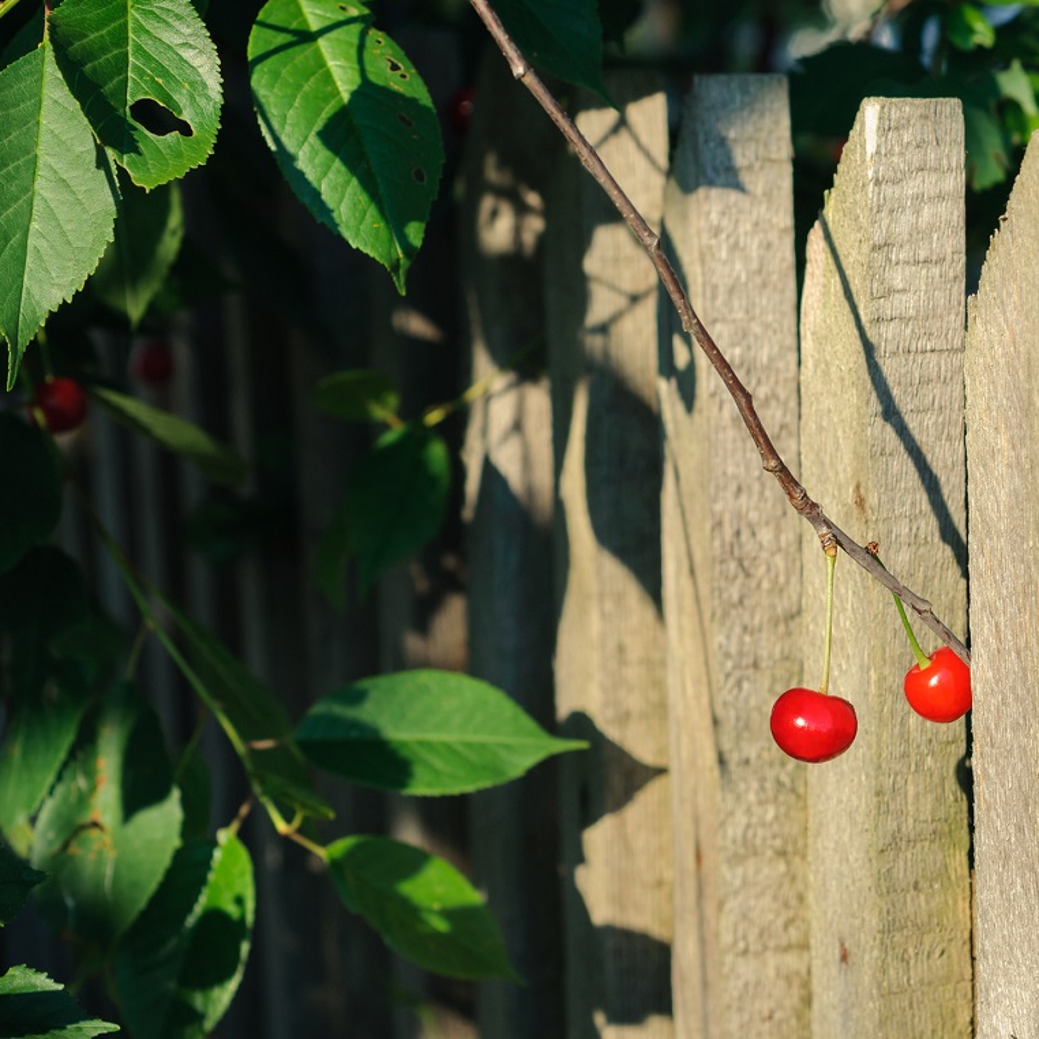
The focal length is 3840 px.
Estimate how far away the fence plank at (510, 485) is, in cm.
122.7
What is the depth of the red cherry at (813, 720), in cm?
95.1
